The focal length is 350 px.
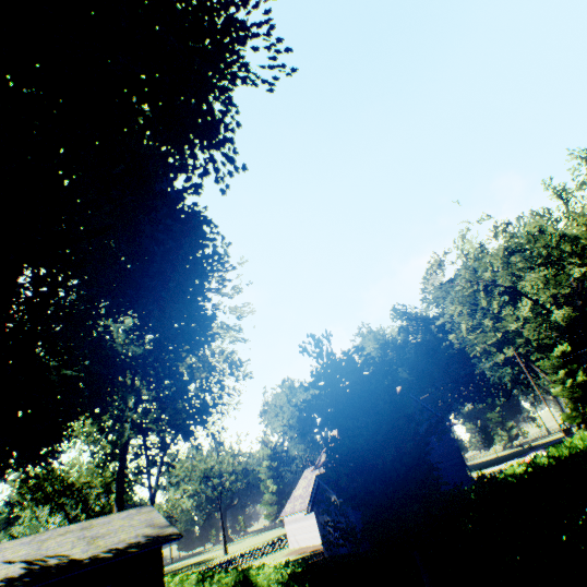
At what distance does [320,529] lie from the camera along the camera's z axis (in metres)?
28.1

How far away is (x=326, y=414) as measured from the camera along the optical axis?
39.5 ft

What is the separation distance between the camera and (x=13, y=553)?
16148 millimetres

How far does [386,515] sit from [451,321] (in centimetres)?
6984

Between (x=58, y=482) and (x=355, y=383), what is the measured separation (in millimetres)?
54876

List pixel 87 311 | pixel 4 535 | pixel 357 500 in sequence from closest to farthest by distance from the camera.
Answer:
1. pixel 357 500
2. pixel 87 311
3. pixel 4 535

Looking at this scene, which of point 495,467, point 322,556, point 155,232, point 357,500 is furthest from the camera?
point 495,467

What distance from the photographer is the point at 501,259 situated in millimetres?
26452

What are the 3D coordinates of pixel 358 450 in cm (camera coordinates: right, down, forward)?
(190, 456, 984)

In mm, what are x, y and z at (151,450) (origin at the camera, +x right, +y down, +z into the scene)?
(-11726, 13046, 29226)

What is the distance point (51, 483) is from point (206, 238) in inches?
1952

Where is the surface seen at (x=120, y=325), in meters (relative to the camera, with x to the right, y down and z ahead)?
(-9.80, 1.89, 20.54)

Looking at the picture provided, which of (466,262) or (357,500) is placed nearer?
(357,500)

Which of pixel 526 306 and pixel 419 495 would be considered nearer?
pixel 419 495

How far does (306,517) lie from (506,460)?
142ft

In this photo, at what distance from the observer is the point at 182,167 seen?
9.83m

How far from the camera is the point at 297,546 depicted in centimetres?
3888

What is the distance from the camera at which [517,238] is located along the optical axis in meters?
25.1

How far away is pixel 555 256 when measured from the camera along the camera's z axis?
26.0 meters

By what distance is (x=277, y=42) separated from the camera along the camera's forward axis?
8.63 m

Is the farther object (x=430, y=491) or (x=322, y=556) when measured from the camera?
(x=322, y=556)

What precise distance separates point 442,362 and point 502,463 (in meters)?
20.3

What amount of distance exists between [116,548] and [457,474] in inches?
1168
